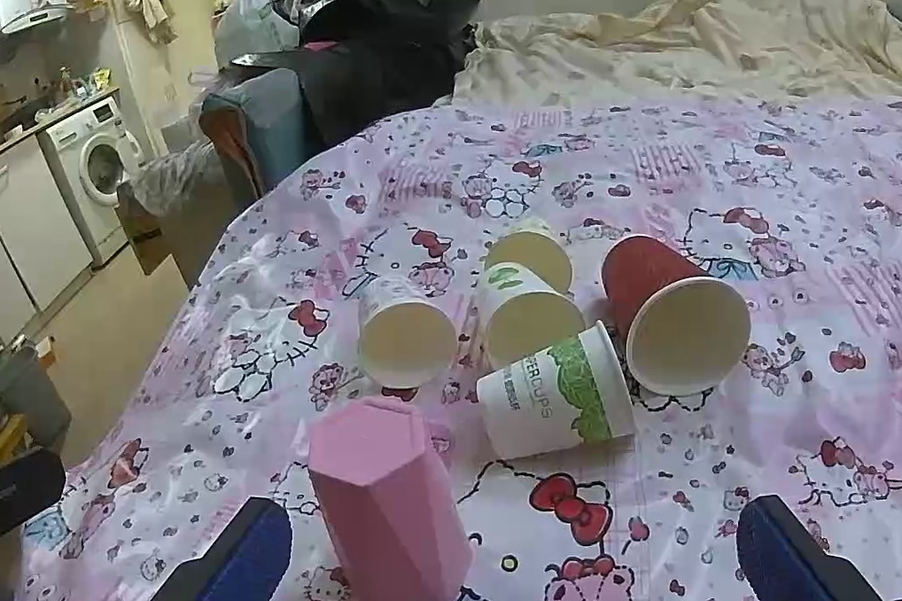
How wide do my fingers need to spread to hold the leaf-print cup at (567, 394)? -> 5.7 cm
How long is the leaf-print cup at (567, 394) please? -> 8.1 cm
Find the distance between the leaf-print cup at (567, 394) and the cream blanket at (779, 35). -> 143.4 cm
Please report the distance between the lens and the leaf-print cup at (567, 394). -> 29.7 cm
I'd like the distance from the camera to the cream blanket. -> 118.8 cm
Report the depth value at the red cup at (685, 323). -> 33.2 cm
